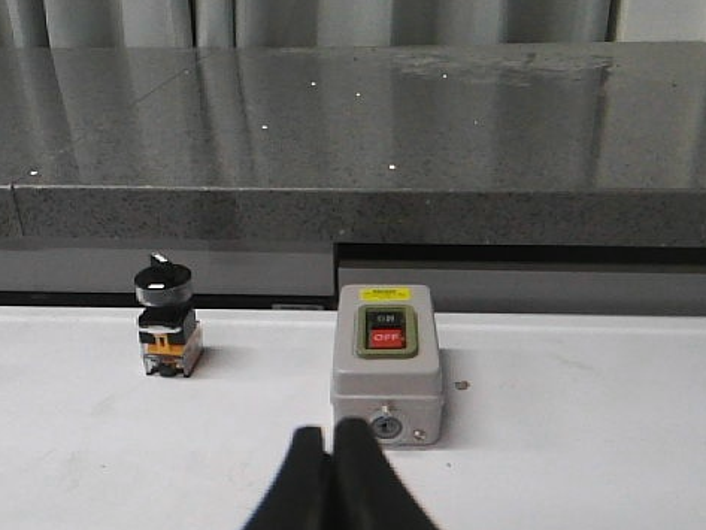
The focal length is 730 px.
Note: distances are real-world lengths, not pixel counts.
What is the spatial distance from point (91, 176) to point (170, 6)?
2.024ft

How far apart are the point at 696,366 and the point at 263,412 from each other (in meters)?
0.270

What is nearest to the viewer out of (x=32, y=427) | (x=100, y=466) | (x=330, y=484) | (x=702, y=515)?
(x=330, y=484)

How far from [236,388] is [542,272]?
22.8 centimetres

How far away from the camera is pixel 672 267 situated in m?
0.515

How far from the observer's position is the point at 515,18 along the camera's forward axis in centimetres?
109.1

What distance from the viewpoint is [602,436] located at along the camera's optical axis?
1.330 ft

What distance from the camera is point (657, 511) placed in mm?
355

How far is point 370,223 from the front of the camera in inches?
19.64

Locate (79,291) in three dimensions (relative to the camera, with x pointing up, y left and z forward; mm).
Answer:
(-20, 207, 552)

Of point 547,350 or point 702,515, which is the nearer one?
point 702,515

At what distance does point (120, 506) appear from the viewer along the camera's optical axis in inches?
14.13

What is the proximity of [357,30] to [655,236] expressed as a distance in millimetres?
725

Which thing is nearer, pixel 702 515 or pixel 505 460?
pixel 702 515

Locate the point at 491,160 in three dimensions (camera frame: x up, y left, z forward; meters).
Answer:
(0.077, -0.102, 0.547)

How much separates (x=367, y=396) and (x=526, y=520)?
9.6cm

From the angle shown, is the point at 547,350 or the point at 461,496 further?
the point at 547,350

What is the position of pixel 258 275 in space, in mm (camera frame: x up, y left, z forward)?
(-8, 70, 540)

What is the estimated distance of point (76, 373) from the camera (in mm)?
466

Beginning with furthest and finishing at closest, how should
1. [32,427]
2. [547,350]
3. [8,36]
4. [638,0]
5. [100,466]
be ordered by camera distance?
1. [8,36]
2. [638,0]
3. [547,350]
4. [32,427]
5. [100,466]

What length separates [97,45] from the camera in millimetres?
1121

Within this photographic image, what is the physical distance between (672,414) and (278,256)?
0.895ft

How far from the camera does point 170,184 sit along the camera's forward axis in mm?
508
